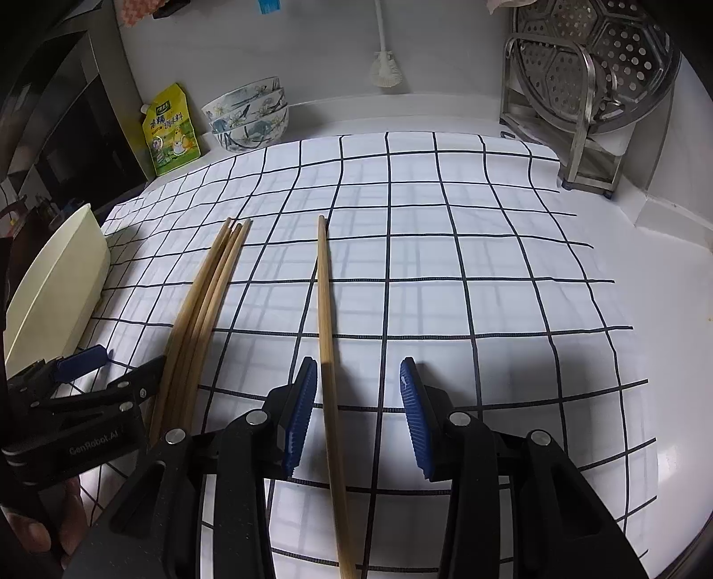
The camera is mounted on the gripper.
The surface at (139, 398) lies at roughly 10.4 cm from the camera.
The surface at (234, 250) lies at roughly 19.9 cm from the camera.
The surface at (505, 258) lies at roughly 16.1 cm from the camera.
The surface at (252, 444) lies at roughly 6.5 cm from the camera.
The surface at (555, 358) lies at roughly 11.7 cm from the camera.
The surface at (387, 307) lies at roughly 15.3 cm from the camera.
